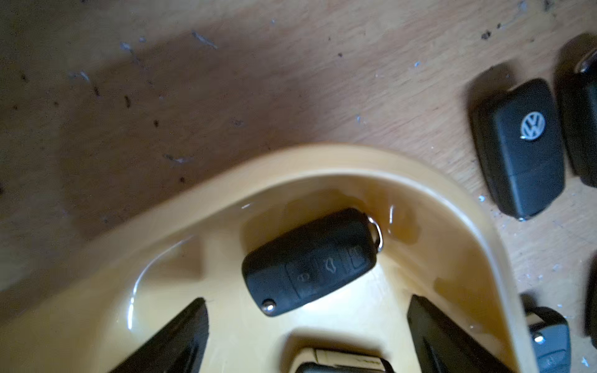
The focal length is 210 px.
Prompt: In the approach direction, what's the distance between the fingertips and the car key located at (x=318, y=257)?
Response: Still 0.9 centimeters.

